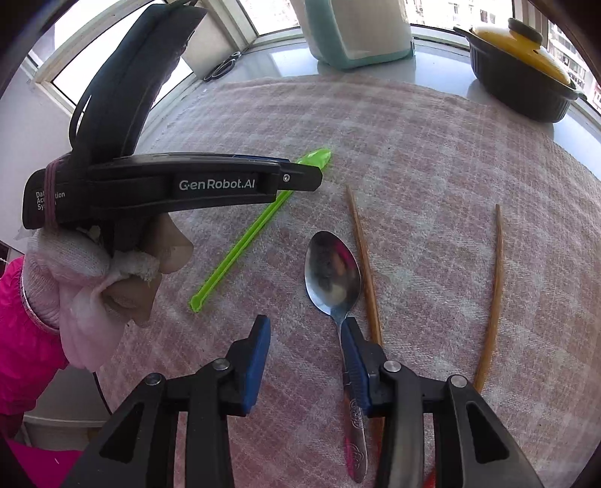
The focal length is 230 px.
Identify whichever of the point at x=305, y=326 and the point at x=156, y=231 lies farther from the camera. Answer: the point at x=305, y=326
Distance of the point at x=339, y=326 from the lens in inches? Answer: 5.2 in
Find which of the point at x=385, y=189 and the point at x=316, y=380 lies farther from the camera. Answer: the point at x=385, y=189
Q: distance between the point at x=285, y=78 and the point at x=443, y=308 in inches? Answer: 14.0 in
Compute the depth of the point at x=443, y=308 in camera coordinates. [inches] Answer: 4.6 in
how far apart the point at x=385, y=189 and the point at x=305, y=326
[inches] Answer: 4.3 in
